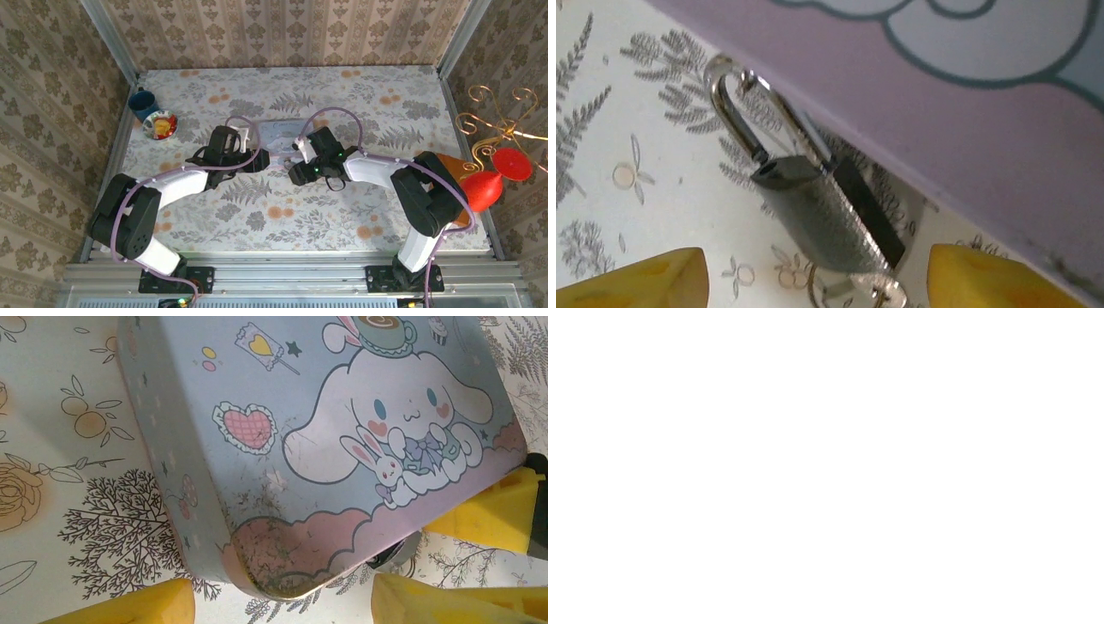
**How far am I from the tiny black padlock @ (x=826, y=215), measured at the fingertips? Roughly is fine. Reply in plain English.**
Distance from the fingertips to the tiny black padlock @ (x=826, y=215): 1 centimetre.

